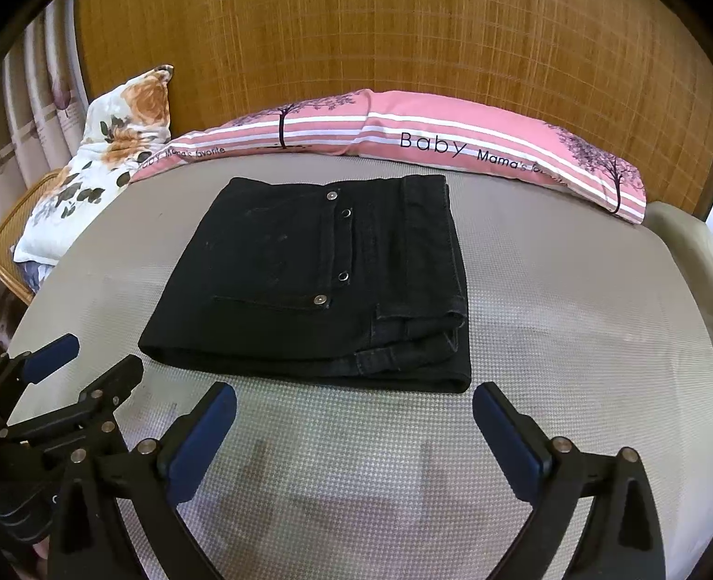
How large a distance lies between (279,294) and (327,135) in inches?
11.87

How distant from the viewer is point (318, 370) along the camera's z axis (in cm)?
17.9

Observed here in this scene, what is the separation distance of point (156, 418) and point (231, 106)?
672 millimetres

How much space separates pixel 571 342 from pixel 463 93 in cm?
48.9

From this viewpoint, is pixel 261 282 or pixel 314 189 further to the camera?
pixel 314 189

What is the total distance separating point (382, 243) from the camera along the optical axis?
0.23m

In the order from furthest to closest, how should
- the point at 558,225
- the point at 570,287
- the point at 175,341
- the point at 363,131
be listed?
the point at 363,131
the point at 558,225
the point at 570,287
the point at 175,341

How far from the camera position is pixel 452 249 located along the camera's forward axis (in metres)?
0.21

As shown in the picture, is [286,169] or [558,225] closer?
[558,225]

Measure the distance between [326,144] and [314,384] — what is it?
364 millimetres

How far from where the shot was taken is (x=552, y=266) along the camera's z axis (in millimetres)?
262

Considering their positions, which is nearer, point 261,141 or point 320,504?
point 320,504

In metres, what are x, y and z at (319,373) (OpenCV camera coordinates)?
(-0.024, 0.054, 0.180)

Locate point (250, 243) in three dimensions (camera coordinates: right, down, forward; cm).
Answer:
(-9.5, -4.3, 24.4)

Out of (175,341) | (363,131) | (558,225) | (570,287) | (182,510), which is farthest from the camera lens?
(363,131)

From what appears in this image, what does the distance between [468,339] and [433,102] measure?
365 mm

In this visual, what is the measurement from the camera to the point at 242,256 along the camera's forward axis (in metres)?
0.24

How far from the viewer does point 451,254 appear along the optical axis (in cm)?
20.1

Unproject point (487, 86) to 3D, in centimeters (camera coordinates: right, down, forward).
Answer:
(25.2, -39.6, 40.6)

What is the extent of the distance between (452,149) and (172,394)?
440 millimetres

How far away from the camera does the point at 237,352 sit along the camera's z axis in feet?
0.59

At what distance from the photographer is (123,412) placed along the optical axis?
16.8 centimetres

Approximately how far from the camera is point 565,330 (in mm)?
211
